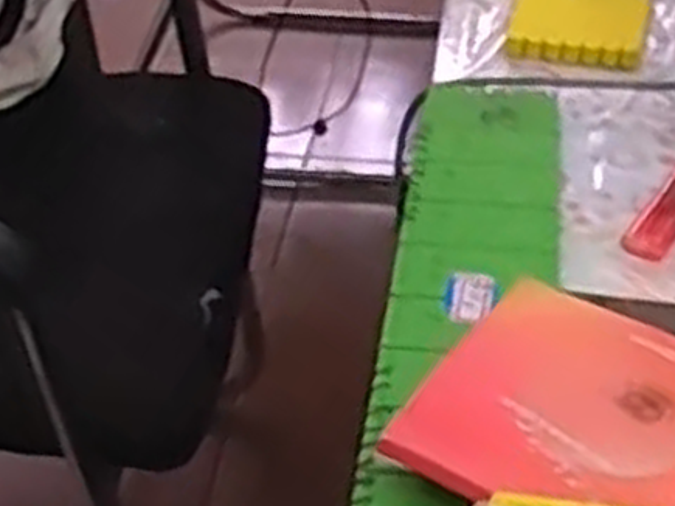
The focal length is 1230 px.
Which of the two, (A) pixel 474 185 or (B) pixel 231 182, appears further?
(B) pixel 231 182

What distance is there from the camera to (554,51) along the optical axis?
28.72 inches

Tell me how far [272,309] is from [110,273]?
0.606 metres

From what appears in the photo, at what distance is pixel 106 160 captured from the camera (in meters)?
1.080

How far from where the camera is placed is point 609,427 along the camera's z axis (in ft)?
1.478

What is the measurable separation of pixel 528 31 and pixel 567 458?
37.0 centimetres

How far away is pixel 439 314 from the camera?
52.8 centimetres

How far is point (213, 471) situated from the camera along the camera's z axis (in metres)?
1.336

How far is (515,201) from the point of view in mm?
606

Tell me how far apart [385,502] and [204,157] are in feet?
2.218

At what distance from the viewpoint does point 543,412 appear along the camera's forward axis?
451mm

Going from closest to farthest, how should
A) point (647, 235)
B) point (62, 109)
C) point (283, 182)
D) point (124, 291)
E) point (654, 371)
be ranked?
point (654, 371)
point (647, 235)
point (124, 291)
point (62, 109)
point (283, 182)

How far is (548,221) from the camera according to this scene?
1.957 ft

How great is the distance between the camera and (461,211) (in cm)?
59.3

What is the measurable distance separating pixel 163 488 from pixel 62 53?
460 mm

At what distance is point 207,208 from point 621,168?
481mm

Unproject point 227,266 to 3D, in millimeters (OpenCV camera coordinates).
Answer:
(-91, 11, 1017)

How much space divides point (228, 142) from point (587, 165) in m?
0.509

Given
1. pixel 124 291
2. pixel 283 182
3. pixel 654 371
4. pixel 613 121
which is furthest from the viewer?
pixel 283 182

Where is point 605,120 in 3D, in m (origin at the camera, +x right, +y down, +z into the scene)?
(0.147, -0.073, 0.675)

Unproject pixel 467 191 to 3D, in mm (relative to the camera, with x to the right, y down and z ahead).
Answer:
(64, -30, 609)

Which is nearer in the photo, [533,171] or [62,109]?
[533,171]

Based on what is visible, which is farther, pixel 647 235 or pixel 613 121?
pixel 613 121
